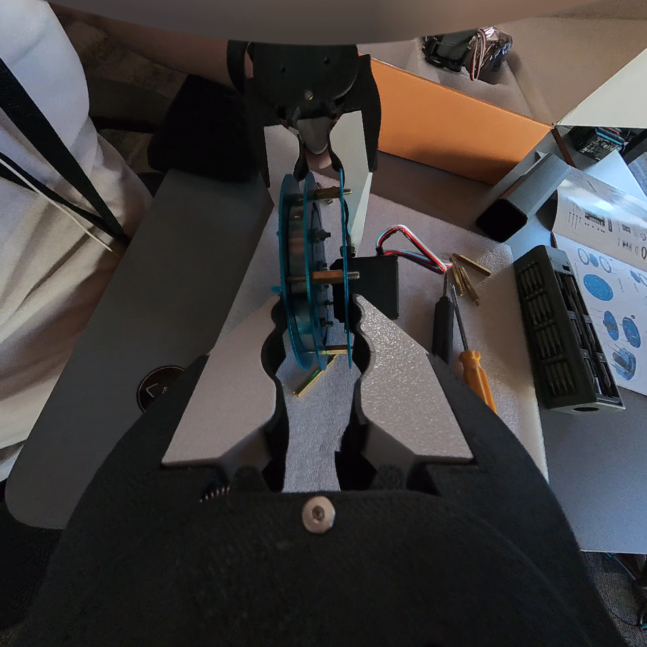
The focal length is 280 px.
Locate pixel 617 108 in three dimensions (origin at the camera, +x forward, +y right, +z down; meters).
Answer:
(0.311, 0.331, -0.242)

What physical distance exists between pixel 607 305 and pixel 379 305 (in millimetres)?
354

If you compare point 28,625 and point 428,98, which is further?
point 428,98

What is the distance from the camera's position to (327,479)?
0.185 meters

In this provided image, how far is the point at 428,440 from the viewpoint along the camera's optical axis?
67 mm

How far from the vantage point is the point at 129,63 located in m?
1.320

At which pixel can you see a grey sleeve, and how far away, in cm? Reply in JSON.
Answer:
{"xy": [522, 198], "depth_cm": 32.0}

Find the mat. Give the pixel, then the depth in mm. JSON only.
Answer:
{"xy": [314, 438], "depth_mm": 194}

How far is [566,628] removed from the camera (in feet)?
0.127

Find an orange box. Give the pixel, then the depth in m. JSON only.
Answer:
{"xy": [451, 134], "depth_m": 0.339}

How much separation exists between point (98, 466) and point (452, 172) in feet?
1.589

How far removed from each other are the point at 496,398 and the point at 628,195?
548 millimetres

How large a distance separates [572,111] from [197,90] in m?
0.421

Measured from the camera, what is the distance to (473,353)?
24.1 cm

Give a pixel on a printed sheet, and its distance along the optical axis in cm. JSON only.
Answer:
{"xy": [619, 295], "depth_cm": 35.1}

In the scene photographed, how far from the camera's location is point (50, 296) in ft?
0.610

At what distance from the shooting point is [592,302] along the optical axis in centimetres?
33.6

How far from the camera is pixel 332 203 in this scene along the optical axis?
293 mm

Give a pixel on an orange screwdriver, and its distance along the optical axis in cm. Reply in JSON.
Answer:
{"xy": [476, 377], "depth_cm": 23.1}

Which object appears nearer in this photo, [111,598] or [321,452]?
[111,598]

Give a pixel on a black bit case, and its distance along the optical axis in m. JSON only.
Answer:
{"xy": [562, 331], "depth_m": 0.260}

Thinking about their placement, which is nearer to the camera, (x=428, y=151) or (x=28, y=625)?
(x=28, y=625)

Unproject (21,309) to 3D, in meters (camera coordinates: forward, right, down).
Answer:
(0.173, -0.187, -0.008)
